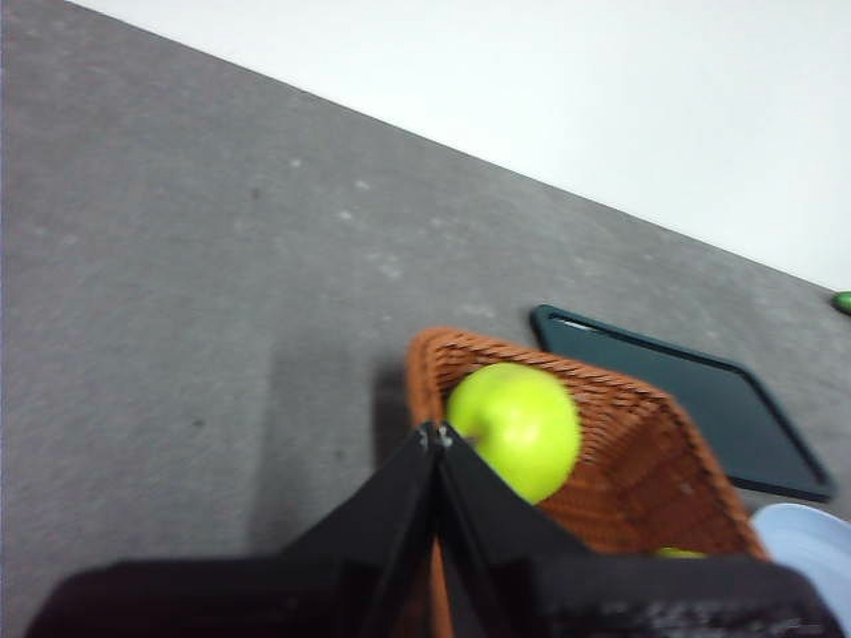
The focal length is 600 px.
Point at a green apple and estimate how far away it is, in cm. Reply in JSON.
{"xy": [517, 428], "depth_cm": 28.0}
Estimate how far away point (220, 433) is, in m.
0.304
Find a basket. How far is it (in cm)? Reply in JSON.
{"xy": [625, 453], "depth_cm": 39.0}
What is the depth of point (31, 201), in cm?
37.4
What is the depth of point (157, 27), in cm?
65.2
